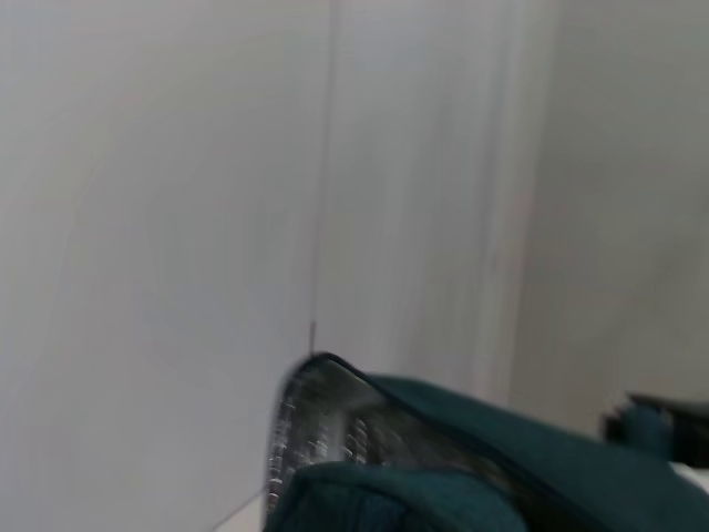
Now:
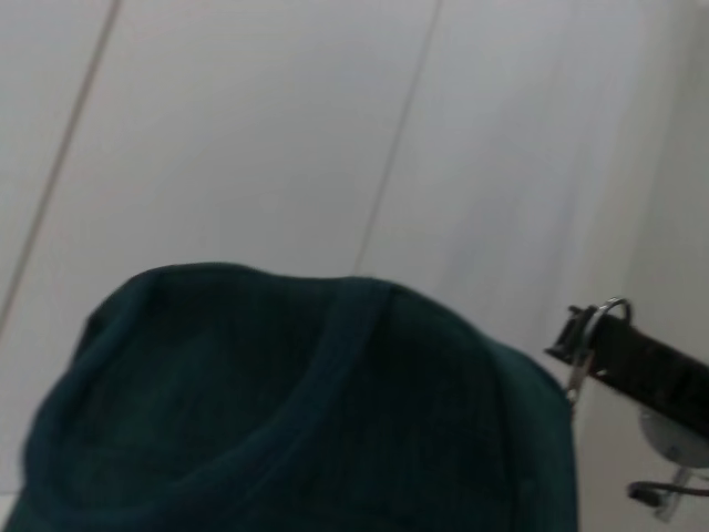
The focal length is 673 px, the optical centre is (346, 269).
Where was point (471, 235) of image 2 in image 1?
[426, 114]
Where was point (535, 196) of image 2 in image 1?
[477, 38]
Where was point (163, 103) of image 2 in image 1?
[56, 128]
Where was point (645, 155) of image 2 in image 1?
out of view
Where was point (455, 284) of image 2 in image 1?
[418, 175]
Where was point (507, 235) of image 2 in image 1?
[457, 96]
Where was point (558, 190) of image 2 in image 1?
[496, 20]
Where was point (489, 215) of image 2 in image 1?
[439, 83]
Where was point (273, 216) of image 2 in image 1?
[228, 204]
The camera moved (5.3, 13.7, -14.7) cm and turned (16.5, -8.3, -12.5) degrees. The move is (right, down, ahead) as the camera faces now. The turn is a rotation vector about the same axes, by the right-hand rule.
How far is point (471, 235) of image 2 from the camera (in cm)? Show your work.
Same point in image 1: (426, 114)
Lens distortion: small
Without the rotation = (426, 114) rotated by (-16.5, 8.3, 12.5) degrees = (536, 340)
Parallax in y = 340 − 235 = 105 px
Pixels from centre = 340 − 269 = 71 px
Depth = (focal length × move down − pixels from centre × move ahead) ÷ parallax = (673 × 13.7 − 71 × (-14.7)) ÷ 105 = (9220.1 − (-1043.7)) ÷ 105 = 10263.8 ÷ 105 = 97.8 cm
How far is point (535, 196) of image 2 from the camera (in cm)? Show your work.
Same point in image 1: (477, 38)
Lens distortion: small
Without the rotation = (477, 38) rotated by (-16.5, 8.3, 12.5) degrees = (599, 277)
Parallax in y = 277 − 196 = 81 px
Pixels from centre = 277 − 269 = 8 px
Depth = (focal length × move down − pixels from centre × move ahead) ÷ parallax = (673 × 13.7 − 8 × (-14.7)) ÷ 81 = (9220.1 − (-117.6)) ÷ 81 = 9337.7 ÷ 81 = 115.3 cm
